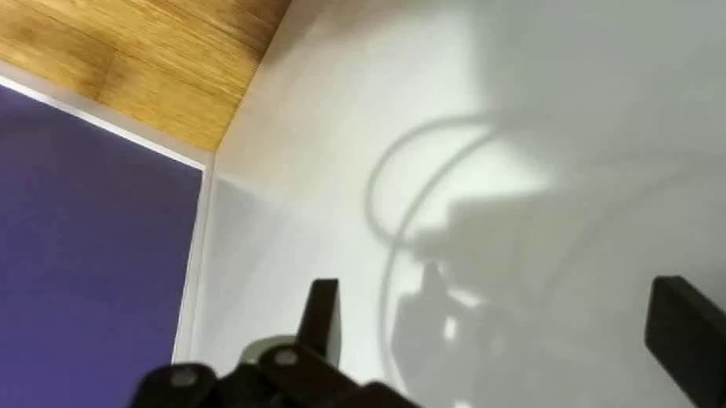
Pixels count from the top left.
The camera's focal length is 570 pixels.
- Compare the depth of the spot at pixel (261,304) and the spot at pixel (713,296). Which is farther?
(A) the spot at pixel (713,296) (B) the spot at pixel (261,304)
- (B)
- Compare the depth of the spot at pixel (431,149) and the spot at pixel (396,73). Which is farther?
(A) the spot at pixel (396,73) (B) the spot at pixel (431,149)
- (A)
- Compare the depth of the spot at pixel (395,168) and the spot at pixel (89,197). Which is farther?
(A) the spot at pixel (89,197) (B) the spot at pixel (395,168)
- (A)
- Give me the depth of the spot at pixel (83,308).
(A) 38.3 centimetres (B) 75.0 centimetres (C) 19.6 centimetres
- (B)
